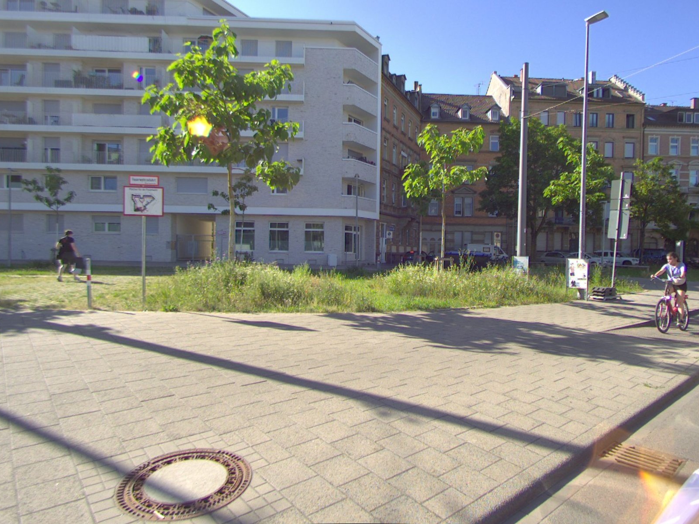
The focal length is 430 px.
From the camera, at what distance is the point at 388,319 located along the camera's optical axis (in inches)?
323

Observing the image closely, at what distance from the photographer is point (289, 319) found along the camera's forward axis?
309 inches

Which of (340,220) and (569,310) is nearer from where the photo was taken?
(569,310)

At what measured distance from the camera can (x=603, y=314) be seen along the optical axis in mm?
10064

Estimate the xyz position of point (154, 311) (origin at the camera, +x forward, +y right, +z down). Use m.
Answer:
(8.30, -3.67, 0.91)

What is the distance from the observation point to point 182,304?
9157 mm

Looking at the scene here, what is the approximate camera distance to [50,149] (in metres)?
35.9

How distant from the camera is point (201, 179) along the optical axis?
34195 millimetres

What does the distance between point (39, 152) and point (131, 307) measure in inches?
1304

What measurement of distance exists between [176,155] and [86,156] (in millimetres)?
28648

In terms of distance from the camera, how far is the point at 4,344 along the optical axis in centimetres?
562

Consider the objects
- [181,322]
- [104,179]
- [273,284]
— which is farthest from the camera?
[104,179]

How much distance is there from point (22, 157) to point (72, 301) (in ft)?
106

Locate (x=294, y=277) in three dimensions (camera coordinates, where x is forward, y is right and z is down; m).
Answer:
(12.10, -1.52, 0.40)

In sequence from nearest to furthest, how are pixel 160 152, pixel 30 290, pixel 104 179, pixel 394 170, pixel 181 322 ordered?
pixel 181 322, pixel 160 152, pixel 30 290, pixel 104 179, pixel 394 170

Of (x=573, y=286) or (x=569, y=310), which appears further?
(x=573, y=286)

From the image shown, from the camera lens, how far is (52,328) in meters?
6.62

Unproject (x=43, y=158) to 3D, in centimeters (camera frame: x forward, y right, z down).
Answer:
(3399, -2360, -771)

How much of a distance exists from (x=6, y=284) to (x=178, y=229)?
2335 centimetres

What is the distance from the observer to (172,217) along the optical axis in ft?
114

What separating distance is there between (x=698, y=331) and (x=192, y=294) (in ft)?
34.8

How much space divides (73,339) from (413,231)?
43.0 metres
